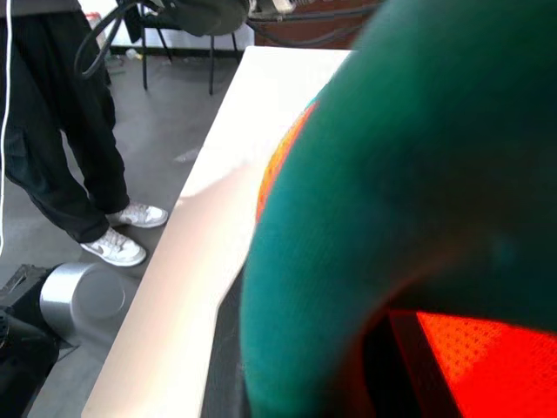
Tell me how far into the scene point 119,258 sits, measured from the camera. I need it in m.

1.035 m from the camera.

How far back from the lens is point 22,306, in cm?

It's 29.2 cm away.

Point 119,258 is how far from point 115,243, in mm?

Best guess: 47 mm.

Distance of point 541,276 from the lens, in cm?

6.1 cm or so.

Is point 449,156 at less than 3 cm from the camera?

Nope

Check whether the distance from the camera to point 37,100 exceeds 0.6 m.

Yep

